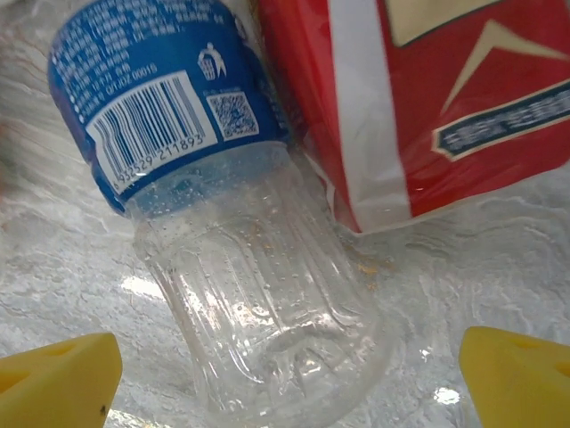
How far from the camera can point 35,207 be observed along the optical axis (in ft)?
0.544

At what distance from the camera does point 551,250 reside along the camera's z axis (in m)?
0.129

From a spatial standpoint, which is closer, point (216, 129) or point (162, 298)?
point (216, 129)

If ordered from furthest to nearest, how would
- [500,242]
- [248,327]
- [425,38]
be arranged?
[248,327] > [500,242] > [425,38]

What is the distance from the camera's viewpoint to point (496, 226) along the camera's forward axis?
131 millimetres

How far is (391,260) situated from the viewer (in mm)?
140

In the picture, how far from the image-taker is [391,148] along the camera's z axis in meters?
0.071

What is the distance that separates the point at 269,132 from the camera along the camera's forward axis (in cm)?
9.5

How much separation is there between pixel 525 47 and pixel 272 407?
0.524 feet

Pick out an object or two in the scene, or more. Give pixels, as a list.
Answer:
- blue-label bottle (222, 178)

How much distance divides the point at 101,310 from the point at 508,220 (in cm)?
18.3

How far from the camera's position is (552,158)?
0.233 ft

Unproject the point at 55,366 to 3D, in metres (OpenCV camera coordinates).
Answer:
(-0.048, 0.032, 0.072)

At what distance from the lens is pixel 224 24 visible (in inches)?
3.72

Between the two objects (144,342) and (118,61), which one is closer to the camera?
(118,61)

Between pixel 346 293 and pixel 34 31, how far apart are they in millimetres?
179

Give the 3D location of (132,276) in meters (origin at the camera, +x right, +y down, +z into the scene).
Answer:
(-0.072, 0.029, 0.161)

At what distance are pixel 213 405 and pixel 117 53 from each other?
0.500ft
